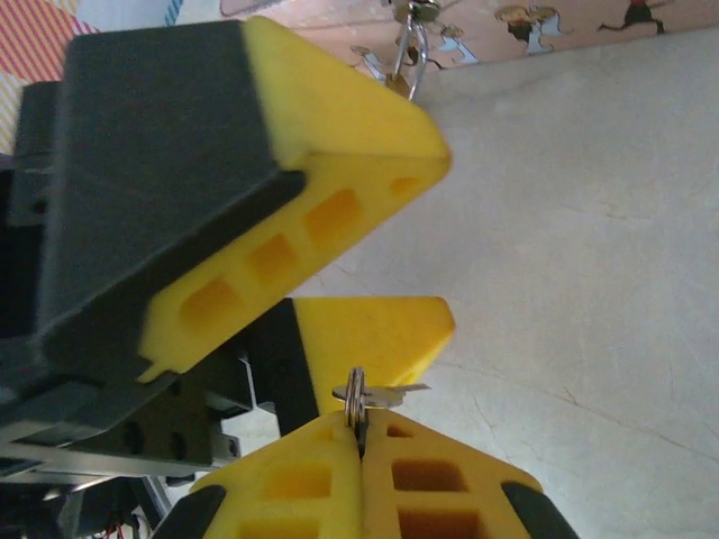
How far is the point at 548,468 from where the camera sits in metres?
0.186

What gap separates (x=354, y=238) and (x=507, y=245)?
0.510 feet

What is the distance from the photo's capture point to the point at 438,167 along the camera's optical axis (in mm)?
77

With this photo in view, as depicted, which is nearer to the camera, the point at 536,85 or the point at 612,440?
the point at 612,440

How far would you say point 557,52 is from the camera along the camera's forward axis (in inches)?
8.33

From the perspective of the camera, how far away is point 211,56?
67 millimetres

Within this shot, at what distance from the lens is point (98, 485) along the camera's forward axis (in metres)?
0.378

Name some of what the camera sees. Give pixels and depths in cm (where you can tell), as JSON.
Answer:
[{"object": "small brass padlock", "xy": [401, 70], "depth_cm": 24.4}, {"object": "small silver key", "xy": [382, 393]}]

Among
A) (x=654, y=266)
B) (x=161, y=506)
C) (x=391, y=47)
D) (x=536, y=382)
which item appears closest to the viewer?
(x=654, y=266)

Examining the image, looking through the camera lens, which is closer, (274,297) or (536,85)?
(274,297)

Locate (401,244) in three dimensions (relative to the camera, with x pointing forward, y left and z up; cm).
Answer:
(25.3, -2.7, 1.5)

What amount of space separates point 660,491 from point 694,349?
5.4 centimetres

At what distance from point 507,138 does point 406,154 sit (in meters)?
0.174

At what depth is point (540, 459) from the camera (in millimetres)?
189

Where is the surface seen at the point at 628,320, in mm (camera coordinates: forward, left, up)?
(176, -110, -20)

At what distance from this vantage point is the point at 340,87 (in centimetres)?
6.9

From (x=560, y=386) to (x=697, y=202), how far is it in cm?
9.0

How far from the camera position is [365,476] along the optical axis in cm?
6.5
